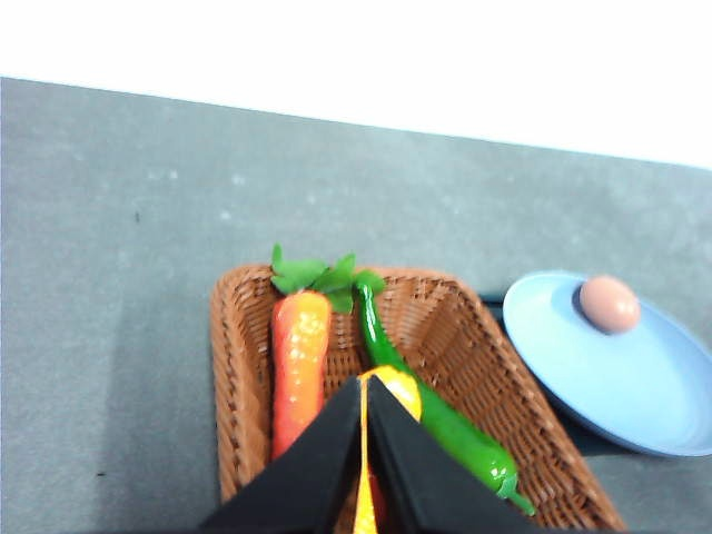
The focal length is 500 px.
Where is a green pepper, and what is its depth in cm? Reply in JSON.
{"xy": [478, 453], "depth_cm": 29.7}
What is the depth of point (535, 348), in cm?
44.6
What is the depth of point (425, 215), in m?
0.598
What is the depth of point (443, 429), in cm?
31.2
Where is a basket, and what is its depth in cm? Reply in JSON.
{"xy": [438, 323], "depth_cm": 39.4}
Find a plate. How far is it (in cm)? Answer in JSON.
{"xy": [636, 384], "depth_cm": 44.5}
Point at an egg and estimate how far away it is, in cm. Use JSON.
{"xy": [609, 303], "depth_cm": 47.4}
